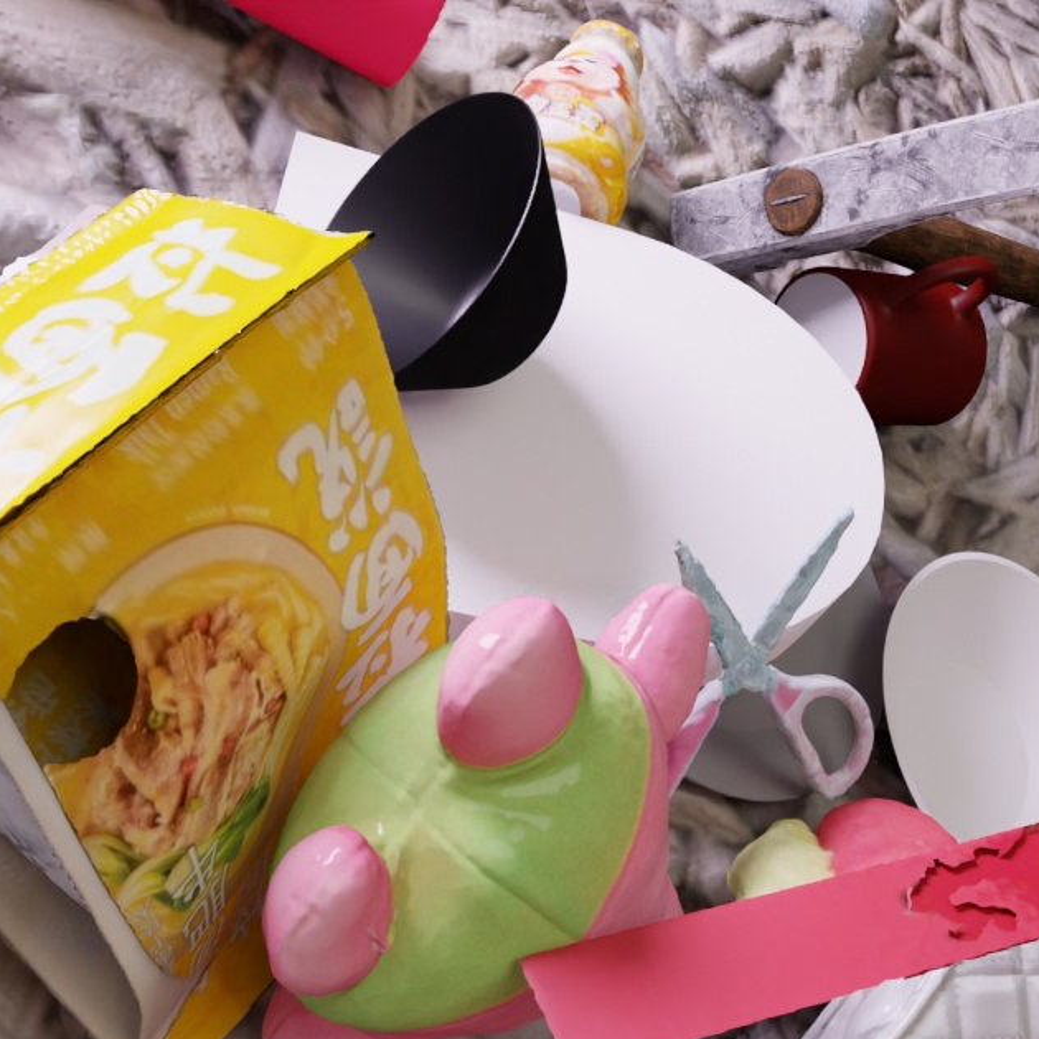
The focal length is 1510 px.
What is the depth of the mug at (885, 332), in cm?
72.2
